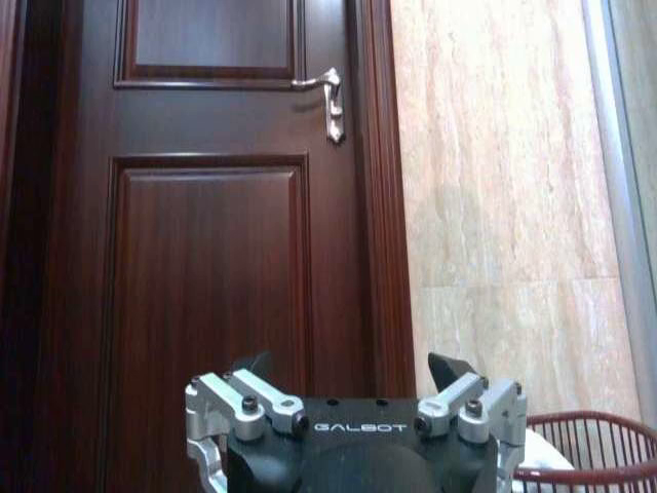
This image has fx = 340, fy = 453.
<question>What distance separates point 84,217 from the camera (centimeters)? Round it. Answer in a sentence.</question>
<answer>It's about 73cm away.</answer>
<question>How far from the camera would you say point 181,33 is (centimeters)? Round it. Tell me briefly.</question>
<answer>82cm.</answer>
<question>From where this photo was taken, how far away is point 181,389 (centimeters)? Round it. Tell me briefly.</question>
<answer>Roughly 71cm from the viewpoint.</answer>
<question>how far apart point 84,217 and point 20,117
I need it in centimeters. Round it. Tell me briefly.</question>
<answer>Around 17cm.</answer>
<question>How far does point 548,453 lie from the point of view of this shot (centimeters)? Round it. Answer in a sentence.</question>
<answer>Point 548,453 sits about 45cm away.</answer>
